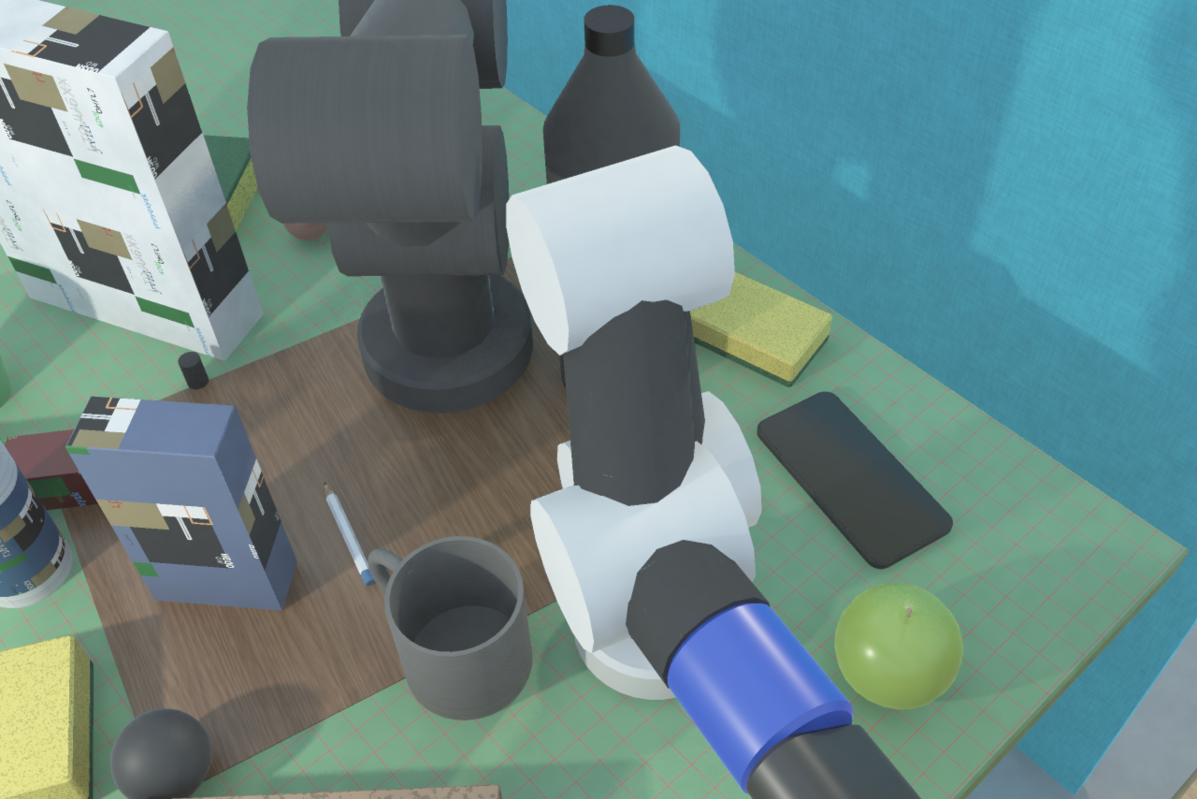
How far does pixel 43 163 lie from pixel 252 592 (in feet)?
1.141

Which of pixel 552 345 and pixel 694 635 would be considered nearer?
pixel 694 635

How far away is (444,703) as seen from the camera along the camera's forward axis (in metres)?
0.743

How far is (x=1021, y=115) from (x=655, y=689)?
1.870 ft

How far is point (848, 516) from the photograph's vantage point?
0.842 m

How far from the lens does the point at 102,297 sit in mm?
968

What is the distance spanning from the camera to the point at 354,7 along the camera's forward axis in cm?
87.2

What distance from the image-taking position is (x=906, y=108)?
107.8 cm

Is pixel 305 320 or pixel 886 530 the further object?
pixel 305 320

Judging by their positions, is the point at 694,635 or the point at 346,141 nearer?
the point at 694,635

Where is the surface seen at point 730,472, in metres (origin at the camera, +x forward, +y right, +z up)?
(0.644, 0.071, -0.039)

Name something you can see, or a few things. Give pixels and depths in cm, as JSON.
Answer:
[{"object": "box", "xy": [114, 181], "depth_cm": 84.4}]

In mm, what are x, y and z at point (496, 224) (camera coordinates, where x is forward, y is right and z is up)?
(809, -69, 118)

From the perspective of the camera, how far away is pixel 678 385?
1.926 ft

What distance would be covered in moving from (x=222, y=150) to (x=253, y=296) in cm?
18.5

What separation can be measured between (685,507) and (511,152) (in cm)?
62.9

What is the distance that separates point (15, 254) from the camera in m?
0.973

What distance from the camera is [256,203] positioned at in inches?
42.93
